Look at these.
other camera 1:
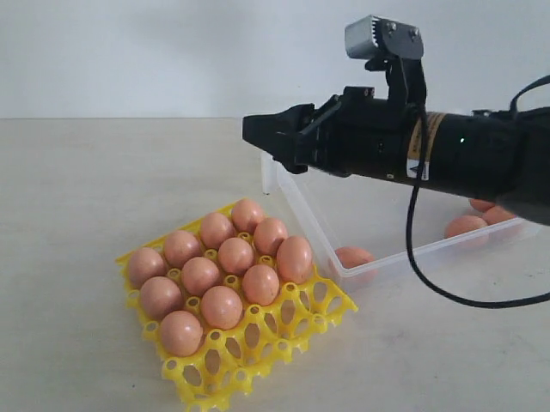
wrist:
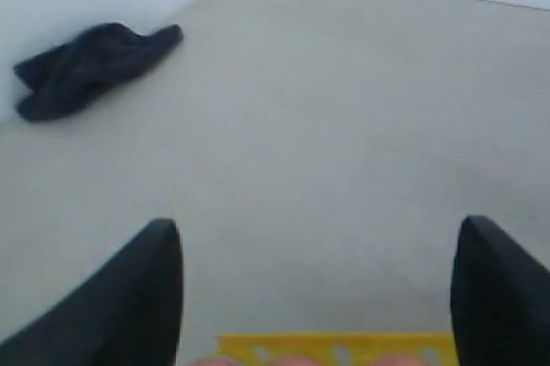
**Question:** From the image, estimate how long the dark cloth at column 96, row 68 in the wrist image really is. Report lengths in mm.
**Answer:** 213 mm.

